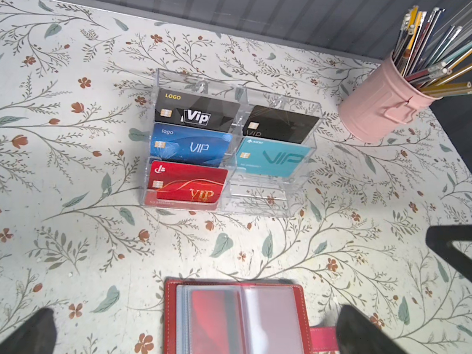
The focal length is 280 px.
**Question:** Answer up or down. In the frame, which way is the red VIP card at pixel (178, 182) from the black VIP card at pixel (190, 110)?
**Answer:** down

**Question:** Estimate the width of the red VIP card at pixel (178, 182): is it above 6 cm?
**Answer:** no

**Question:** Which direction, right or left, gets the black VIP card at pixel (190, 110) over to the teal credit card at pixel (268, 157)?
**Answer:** right

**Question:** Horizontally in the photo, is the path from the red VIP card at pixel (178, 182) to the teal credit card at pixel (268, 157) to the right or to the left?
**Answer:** right

